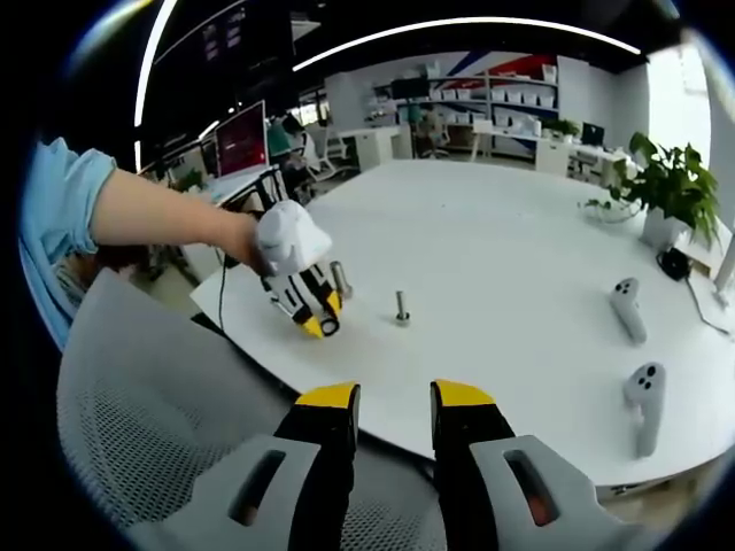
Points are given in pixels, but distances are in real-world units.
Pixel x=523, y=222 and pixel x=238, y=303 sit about 70.3 cm from each other.
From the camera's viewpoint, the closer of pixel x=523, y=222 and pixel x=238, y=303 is pixel x=238, y=303.
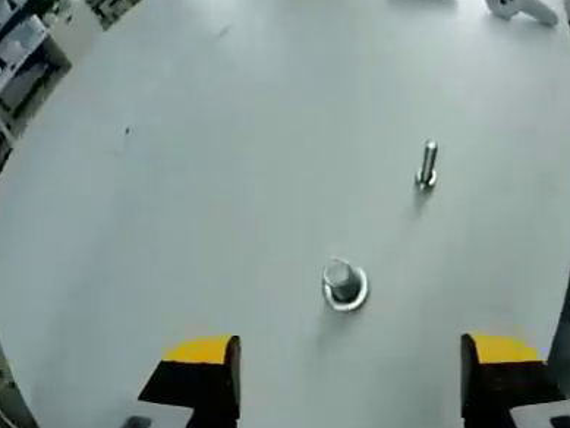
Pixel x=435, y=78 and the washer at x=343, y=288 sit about 28.0 cm from each other.
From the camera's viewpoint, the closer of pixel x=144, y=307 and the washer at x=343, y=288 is the washer at x=343, y=288.
